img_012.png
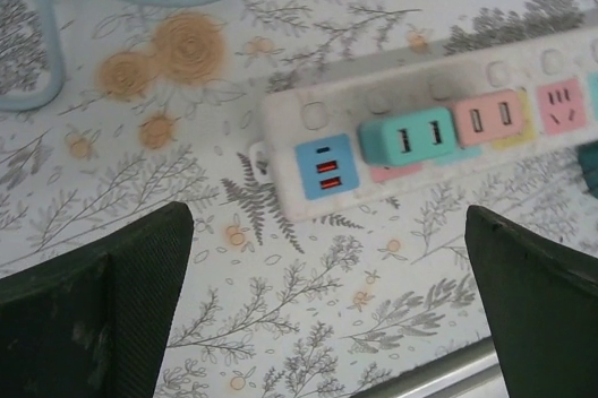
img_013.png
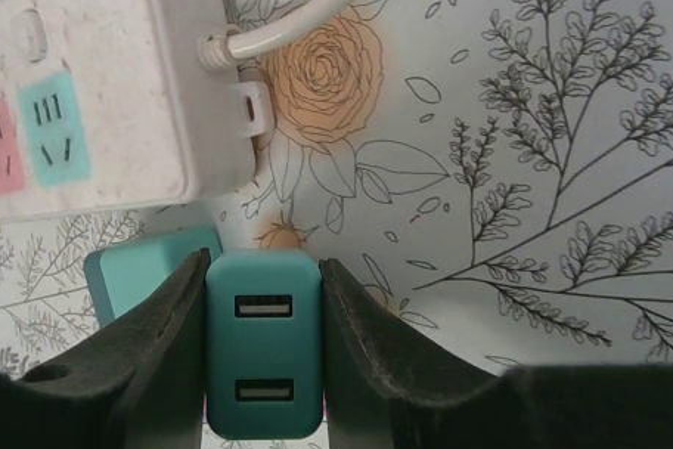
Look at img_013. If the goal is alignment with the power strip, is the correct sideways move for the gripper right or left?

left

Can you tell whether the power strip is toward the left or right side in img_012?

right

